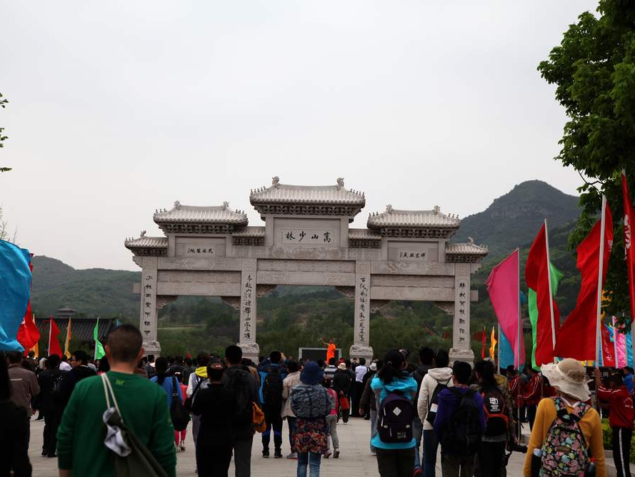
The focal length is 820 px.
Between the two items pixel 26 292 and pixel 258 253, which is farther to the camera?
pixel 258 253

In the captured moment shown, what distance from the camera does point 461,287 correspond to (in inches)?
1202

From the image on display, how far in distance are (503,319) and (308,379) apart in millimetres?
4468

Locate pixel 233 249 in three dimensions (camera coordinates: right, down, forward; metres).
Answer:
(-3.13, 0.43, 30.72)

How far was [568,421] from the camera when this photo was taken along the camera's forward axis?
18.3 ft

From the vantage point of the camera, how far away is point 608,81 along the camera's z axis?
12851mm

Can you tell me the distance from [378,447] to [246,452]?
139 centimetres

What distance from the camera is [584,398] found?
566cm

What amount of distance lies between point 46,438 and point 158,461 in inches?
322

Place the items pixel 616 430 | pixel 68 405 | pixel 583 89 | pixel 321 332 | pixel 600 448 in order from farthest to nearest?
pixel 321 332, pixel 583 89, pixel 616 430, pixel 600 448, pixel 68 405

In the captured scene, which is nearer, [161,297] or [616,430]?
[616,430]

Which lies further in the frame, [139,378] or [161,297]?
[161,297]

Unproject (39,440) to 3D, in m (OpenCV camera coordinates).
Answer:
(-4.83, 3.50, 14.23)

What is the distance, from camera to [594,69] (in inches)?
537

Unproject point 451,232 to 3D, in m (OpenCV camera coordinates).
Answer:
(5.13, -0.22, 31.41)

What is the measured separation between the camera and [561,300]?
193ft

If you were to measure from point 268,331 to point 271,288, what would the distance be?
35.4m

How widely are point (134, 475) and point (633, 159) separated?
9225 mm

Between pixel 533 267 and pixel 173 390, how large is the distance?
5.04 m

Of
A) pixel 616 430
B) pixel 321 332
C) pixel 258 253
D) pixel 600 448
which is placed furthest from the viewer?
pixel 321 332

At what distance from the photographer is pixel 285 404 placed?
10699 millimetres

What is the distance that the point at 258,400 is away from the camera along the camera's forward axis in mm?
8338

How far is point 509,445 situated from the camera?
26.6ft
